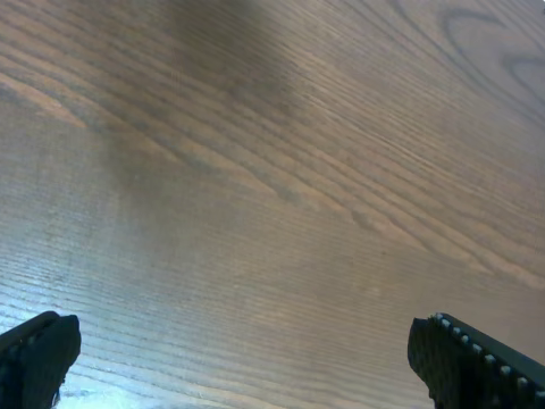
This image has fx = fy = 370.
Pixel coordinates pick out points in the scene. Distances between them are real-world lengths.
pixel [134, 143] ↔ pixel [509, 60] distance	44 centimetres
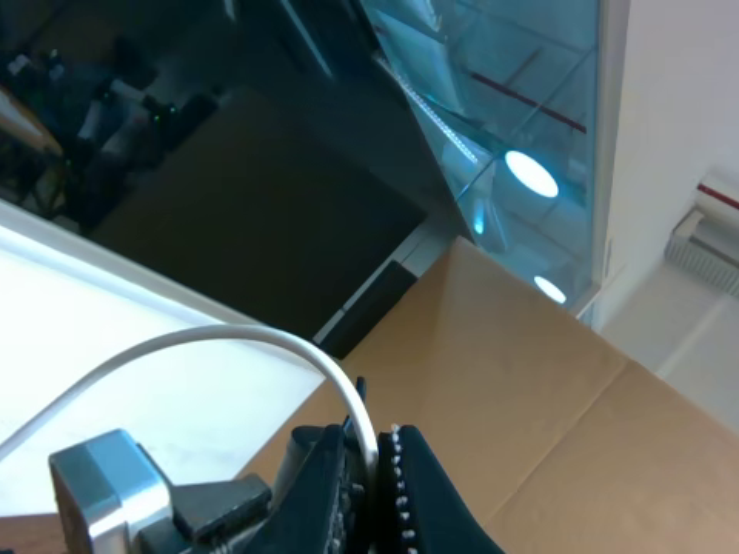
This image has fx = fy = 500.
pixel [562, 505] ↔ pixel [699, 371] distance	257 centimetres
